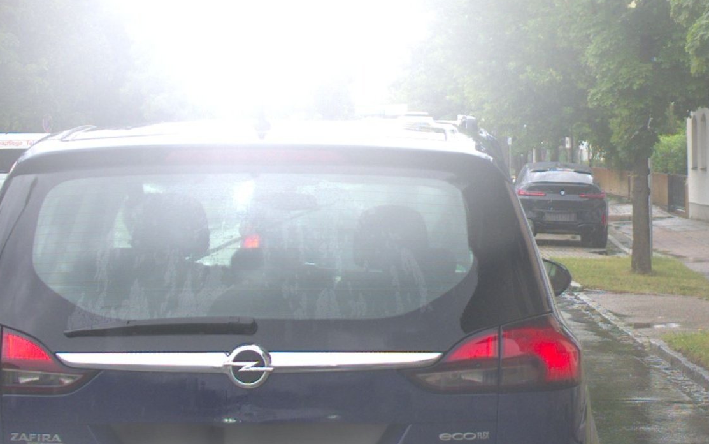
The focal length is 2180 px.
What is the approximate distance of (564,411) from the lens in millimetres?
5238

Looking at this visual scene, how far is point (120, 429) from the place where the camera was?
519 centimetres

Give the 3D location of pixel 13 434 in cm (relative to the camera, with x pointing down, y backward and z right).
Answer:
(50, -523, -81)

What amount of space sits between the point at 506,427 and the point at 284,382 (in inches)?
21.4

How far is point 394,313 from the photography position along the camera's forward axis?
5.15m

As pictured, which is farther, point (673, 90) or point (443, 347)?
point (673, 90)

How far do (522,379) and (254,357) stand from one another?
0.65 meters

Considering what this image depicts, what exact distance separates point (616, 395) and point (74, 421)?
51.8 inches

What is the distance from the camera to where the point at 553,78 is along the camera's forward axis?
52948mm

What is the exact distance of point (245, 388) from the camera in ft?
17.0

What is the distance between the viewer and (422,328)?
5311 millimetres

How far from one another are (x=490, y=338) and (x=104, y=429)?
3.09 ft

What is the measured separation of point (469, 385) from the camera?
5.29 m

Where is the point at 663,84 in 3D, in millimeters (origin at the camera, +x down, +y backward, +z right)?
(-1731, -27611, 3930)

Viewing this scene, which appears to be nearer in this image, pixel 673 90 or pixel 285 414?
pixel 285 414

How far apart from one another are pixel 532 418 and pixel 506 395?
0.29 feet

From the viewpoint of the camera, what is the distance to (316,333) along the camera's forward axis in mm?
5174

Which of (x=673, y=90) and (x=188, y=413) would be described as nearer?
(x=188, y=413)

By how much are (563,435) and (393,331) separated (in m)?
0.48

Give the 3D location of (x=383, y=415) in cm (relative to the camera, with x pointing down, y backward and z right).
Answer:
(46, -519, 7)

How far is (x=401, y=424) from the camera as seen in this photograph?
518 centimetres
